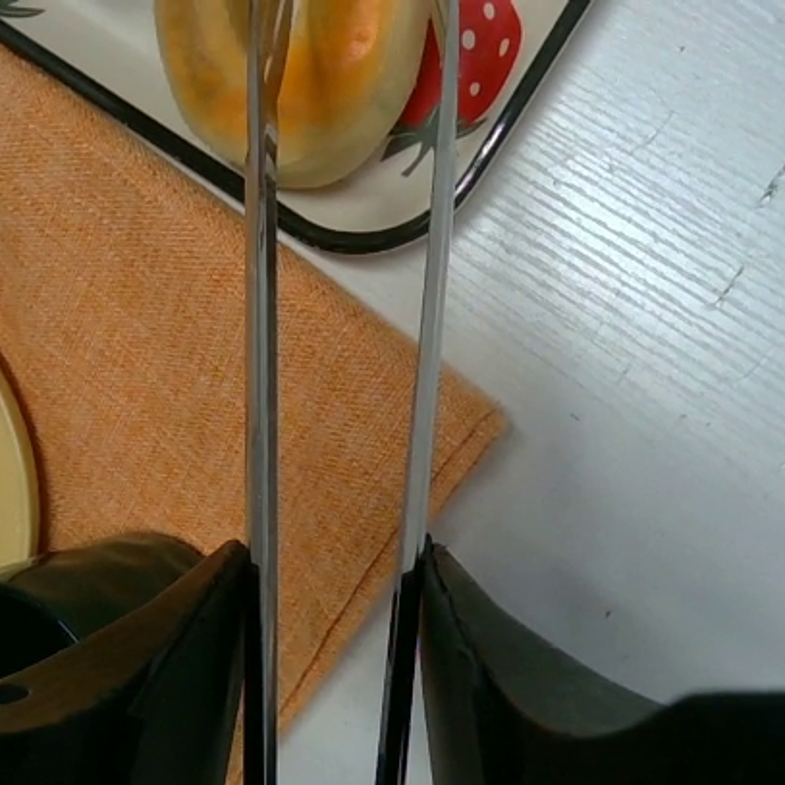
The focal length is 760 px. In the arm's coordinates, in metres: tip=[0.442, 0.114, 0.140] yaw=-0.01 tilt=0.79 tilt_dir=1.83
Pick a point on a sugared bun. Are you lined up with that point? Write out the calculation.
Sugared bun: at (355, 49)
Where the gripper would land if lowered straight down: (423, 492)
Gap right in the picture ≈ -0.019 m
Gap up in the picture ≈ 0.128 m
Picture right, in the arm's axes = (cos(yaw), sin(yaw)) = (cos(-0.01), sin(-0.01)) = (1.000, -0.010)
Picture up, in the arm's axes = (-sin(yaw), cos(yaw)) = (0.010, 1.000)
Move = gap right * picture right + gap up * picture up = -0.019 * (1.000, -0.010) + 0.128 * (0.010, 1.000) = (-0.018, 0.128) m
Target = tip + move = (0.442, 0.114) + (-0.018, 0.128) = (0.424, 0.242) m
Length of the move = sqrt((-0.018)^2 + 0.128^2) = 0.129 m
Lined up (within 0.02 m)? 0.129 >= 0.02, so no
